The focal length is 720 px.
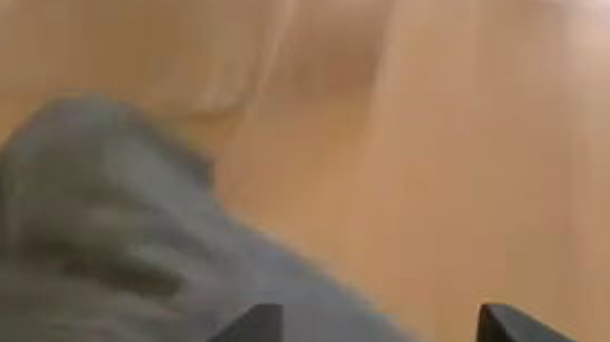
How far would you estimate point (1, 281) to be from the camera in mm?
242

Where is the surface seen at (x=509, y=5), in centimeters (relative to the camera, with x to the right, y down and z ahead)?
(10.7, -8.7, 38.2)

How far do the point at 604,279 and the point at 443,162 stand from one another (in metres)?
0.081

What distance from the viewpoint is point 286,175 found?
30.5 cm

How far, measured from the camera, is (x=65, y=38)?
0.352 m

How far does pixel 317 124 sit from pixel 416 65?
0.209ft

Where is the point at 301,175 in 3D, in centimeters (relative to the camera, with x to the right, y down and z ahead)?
(-0.1, 0.2, 30.5)

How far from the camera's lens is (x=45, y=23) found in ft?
1.176

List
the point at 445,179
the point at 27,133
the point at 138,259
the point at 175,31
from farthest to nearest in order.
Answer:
1. the point at 175,31
2. the point at 445,179
3. the point at 27,133
4. the point at 138,259

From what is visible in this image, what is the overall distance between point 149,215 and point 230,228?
4.5 centimetres

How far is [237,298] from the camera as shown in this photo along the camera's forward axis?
0.220m

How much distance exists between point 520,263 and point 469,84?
10.0 cm

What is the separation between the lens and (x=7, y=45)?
0.348 metres

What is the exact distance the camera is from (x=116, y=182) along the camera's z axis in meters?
0.237

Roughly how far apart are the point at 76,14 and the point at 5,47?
3.9 cm

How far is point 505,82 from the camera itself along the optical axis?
345 millimetres

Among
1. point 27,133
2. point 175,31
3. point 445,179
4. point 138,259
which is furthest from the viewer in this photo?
point 175,31

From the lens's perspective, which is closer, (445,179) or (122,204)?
(122,204)

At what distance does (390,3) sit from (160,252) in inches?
8.49

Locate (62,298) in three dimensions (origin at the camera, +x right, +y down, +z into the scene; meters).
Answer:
(-0.074, 0.039, 0.217)

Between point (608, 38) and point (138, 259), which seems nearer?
point (138, 259)

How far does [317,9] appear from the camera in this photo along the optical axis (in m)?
0.374

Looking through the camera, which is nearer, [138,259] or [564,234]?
[138,259]
